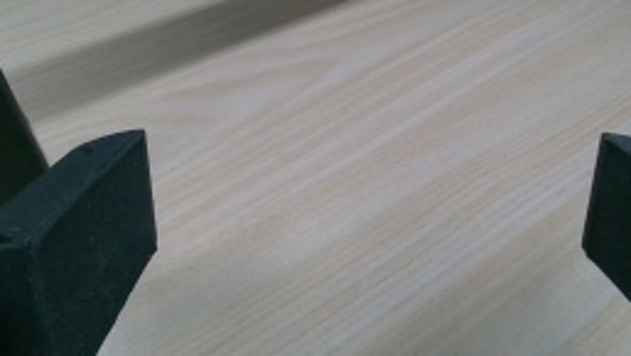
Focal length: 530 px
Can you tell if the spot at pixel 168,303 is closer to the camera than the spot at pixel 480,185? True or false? true
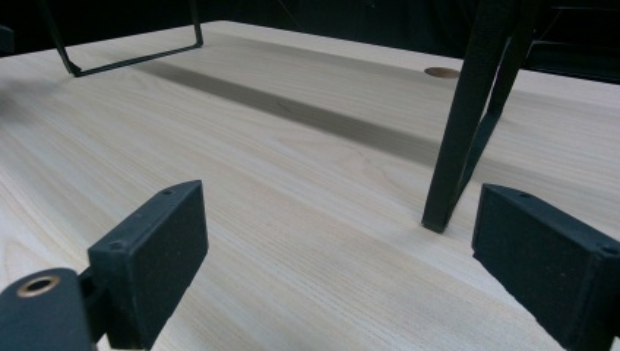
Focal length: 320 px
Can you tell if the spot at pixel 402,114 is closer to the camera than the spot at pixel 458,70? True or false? true
